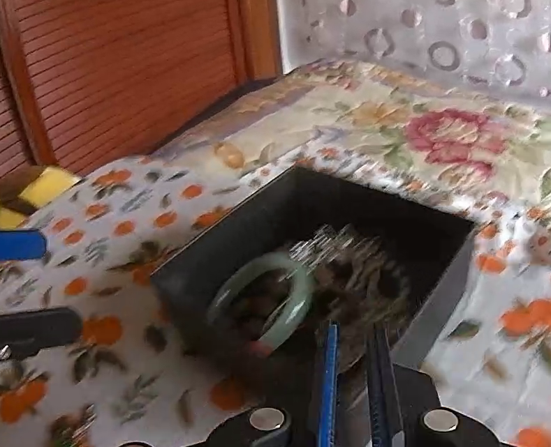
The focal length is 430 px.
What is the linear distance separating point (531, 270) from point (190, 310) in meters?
0.212

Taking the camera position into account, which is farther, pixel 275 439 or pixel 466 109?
pixel 466 109

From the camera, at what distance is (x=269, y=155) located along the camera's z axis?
36.96 inches

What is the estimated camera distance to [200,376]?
22.8 centimetres

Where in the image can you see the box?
[443,304]

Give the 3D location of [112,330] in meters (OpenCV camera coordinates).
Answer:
(-0.110, 0.069, 0.265)

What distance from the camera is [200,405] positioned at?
21.3 cm

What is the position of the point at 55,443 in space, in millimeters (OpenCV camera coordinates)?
(-131, 122, 199)

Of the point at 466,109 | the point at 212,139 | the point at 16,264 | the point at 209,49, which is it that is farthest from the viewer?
the point at 209,49

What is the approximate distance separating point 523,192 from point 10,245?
839 mm

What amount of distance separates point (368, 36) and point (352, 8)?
0.166 metres

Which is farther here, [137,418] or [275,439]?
[137,418]

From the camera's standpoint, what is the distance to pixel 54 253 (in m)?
0.347

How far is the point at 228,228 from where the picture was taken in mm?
249

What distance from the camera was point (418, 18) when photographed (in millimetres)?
1762

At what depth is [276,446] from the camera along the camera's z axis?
0.073 m

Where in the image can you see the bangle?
[261, 297]

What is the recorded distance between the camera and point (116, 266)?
31.8cm

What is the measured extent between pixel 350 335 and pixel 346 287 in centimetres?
3.9
